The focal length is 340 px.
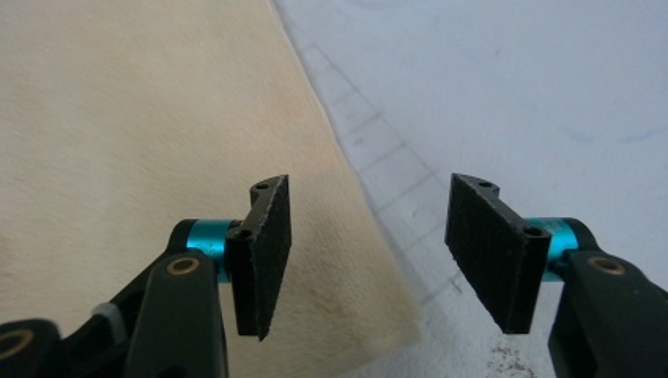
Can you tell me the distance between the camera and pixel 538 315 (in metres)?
0.12

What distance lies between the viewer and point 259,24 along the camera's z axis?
7.56 inches

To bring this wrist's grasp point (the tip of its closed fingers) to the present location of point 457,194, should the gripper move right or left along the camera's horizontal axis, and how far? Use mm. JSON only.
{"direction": "right", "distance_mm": 26}

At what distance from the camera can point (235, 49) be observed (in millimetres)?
185

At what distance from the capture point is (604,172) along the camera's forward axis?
0.467 ft

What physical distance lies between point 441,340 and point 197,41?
19.0 cm

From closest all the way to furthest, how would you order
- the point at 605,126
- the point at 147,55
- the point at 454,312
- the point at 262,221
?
the point at 262,221 → the point at 454,312 → the point at 605,126 → the point at 147,55

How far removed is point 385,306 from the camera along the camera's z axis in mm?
107

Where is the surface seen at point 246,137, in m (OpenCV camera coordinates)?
(-0.040, -0.023, 0.157)

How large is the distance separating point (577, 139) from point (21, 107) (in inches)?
10.99

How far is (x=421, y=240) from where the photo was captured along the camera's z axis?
13.8 cm

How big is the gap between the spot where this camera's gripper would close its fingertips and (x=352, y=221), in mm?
15

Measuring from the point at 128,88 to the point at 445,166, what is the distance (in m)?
0.17

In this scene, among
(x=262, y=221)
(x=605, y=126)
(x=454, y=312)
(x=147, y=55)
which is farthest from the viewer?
(x=147, y=55)

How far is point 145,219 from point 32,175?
0.07 metres

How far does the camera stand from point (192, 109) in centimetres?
16.8

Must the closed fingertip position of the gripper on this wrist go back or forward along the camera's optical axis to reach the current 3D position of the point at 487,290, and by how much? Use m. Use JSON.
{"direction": "back", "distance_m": 0.032}

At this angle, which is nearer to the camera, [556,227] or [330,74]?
[556,227]

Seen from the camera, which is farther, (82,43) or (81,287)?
(82,43)

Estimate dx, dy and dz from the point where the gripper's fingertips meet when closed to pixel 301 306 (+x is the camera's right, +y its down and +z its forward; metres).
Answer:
(-0.019, 0.031, -0.004)

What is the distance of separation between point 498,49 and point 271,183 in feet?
0.47

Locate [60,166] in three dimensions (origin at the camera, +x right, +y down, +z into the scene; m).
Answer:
(-0.134, -0.011, 0.167)

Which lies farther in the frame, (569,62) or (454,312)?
(569,62)

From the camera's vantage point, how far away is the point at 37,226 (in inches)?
6.13

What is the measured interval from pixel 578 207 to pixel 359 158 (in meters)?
0.09

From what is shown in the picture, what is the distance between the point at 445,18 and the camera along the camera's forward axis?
0.596 feet

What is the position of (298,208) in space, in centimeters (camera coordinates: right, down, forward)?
(-1.3, 0.8, 13.1)
